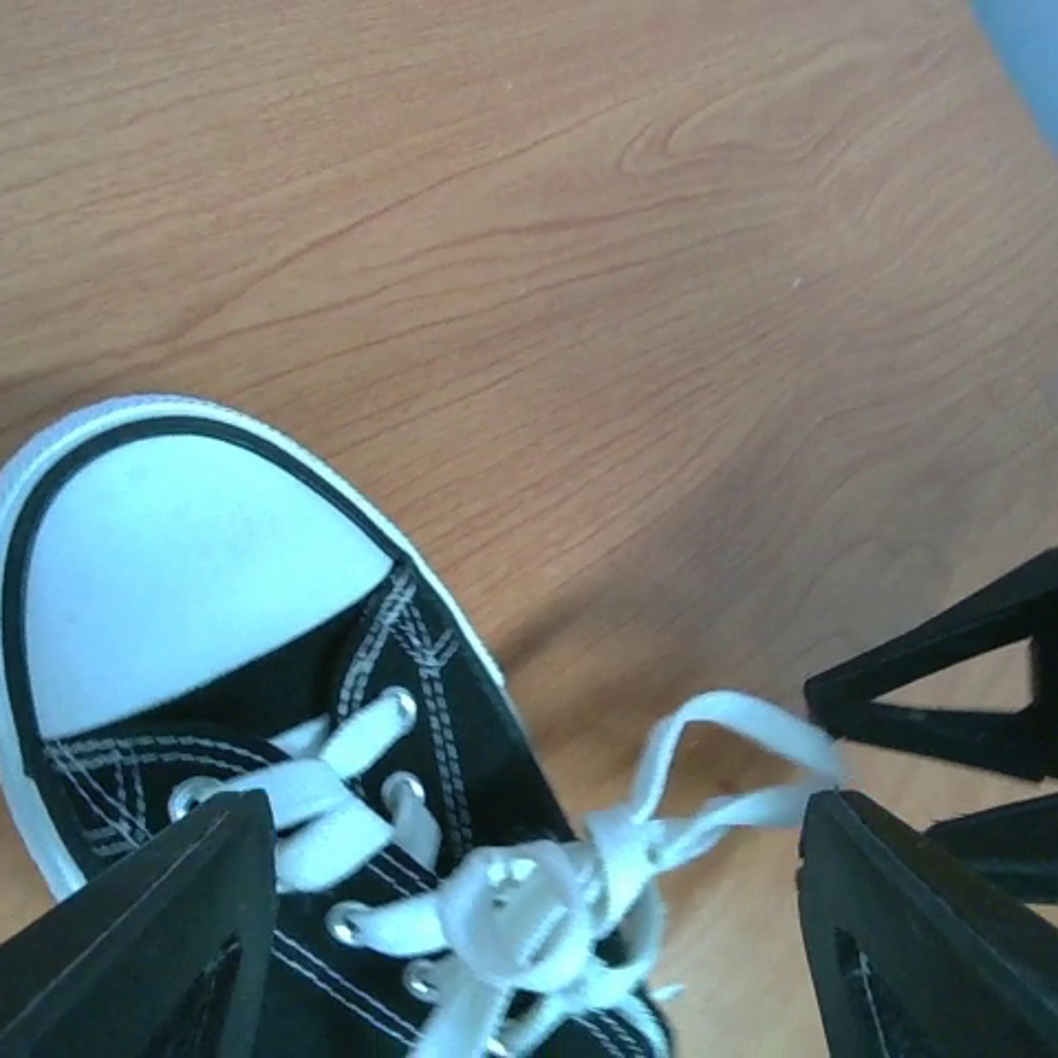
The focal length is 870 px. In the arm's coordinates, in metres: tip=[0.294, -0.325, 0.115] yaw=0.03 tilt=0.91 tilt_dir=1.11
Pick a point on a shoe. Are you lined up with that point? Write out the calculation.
Shoe: at (201, 622)
Going straight down, the gripper lands at: (356, 840)
Offset right in the picture ~ -0.028 m
Offset up in the picture ~ 0.035 m
Picture right, in the arm's axes = (cos(yaw), sin(yaw)) = (cos(0.03), sin(0.03)) = (1.000, 0.030)
Picture up, in the arm's axes = (-sin(yaw), cos(yaw)) = (-0.030, 1.000)
Move = offset right * picture right + offset up * picture up = -0.028 * (1.000, 0.030) + 0.035 * (-0.030, 1.000) = (-0.029, 0.034) m
Goal = tip + move = (0.294, -0.325) + (-0.029, 0.034) = (0.265, -0.291) m
Distance to move = sqrt((-0.029)**2 + 0.034**2) = 0.045 m
Lined up (within 0.02 m)? 0.045 >= 0.02, so no
